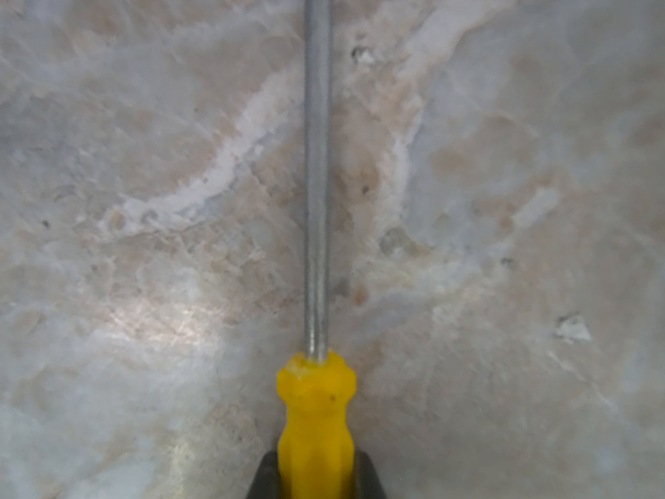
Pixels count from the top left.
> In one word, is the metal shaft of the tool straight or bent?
Straight
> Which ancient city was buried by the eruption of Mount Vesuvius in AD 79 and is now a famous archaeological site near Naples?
Pompeii
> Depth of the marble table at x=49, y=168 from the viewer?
around 78 millimetres
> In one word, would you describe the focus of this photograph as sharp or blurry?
Blurry
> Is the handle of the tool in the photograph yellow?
Yes, it is yellow.
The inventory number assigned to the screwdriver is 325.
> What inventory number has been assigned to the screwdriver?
The inventory number assigned to the screwdriver is 325.
